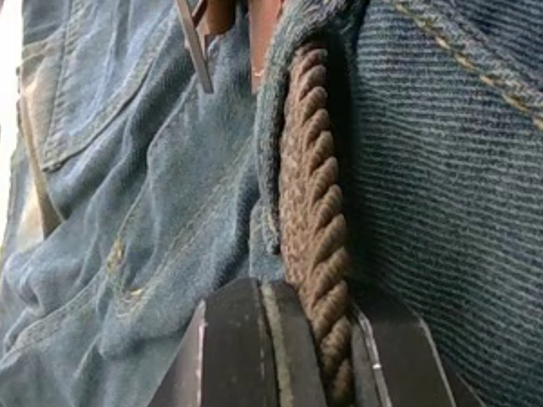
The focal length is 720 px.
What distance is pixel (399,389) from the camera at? 65 mm.
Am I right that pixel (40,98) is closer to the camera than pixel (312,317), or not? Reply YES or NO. NO.
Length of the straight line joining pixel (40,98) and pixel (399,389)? 421 mm.
